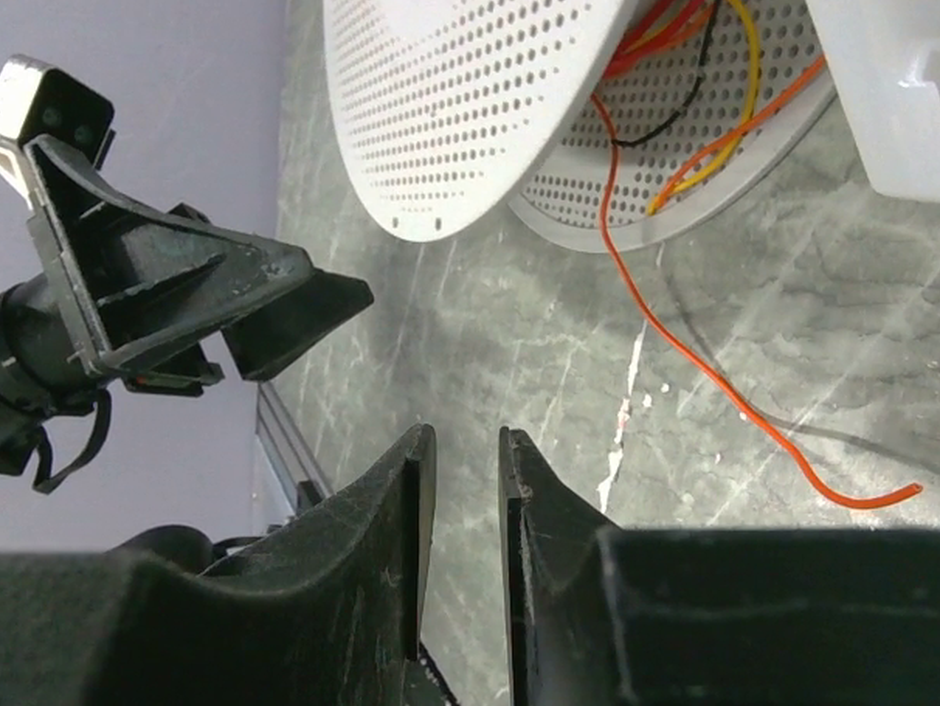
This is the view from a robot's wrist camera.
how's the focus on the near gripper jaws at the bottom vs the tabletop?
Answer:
jaws a bit softer
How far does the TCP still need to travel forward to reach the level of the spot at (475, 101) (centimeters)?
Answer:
6.6
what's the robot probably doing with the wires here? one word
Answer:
sorting
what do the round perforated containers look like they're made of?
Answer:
white plastic
